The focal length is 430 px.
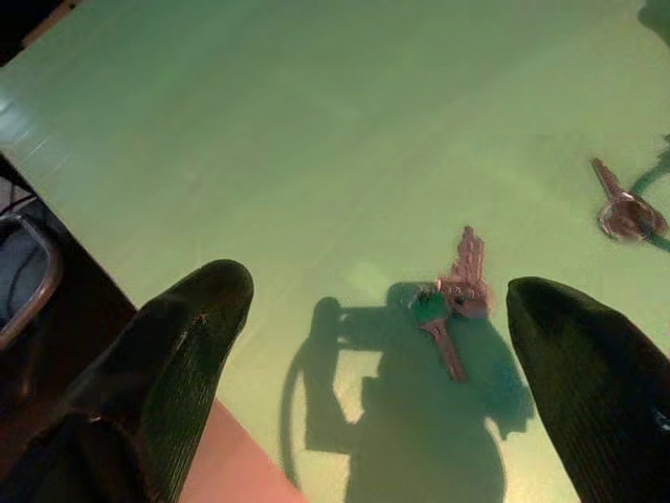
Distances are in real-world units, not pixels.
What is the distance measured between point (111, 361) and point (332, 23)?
0.326m

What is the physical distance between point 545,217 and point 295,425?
0.522 feet

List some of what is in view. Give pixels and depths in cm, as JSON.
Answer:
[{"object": "keys", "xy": [453, 302], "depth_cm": 20.1}]

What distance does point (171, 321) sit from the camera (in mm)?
71

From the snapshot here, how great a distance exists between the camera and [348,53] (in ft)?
0.998

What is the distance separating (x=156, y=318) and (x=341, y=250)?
0.539 ft

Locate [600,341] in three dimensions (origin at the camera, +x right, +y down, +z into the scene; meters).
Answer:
(0.042, 0.014, 0.068)

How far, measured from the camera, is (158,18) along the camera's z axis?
394 millimetres

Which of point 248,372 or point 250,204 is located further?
point 250,204

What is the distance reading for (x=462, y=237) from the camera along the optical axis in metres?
0.217

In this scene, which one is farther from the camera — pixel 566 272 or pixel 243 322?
pixel 566 272

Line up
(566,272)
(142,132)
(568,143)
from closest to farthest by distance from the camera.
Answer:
1. (566,272)
2. (568,143)
3. (142,132)

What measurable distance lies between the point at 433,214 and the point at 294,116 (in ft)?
0.409

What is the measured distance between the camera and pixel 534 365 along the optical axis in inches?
3.49

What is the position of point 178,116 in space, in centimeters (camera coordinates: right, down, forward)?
(-12.2, -10.4, 32.0)

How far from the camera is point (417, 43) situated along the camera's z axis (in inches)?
11.44

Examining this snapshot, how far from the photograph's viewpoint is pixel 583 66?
245mm

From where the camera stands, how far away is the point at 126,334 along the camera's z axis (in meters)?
0.069
